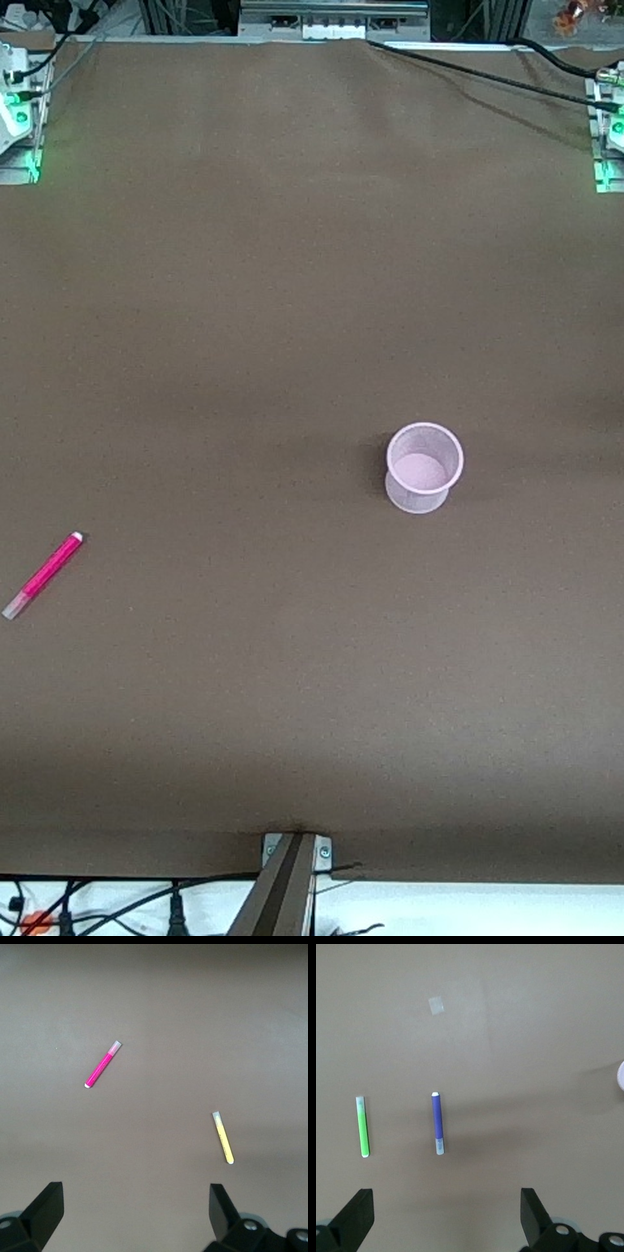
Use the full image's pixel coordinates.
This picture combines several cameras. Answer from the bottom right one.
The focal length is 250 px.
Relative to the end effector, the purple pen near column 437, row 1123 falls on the left.
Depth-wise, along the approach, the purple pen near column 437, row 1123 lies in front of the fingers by 13.9in.
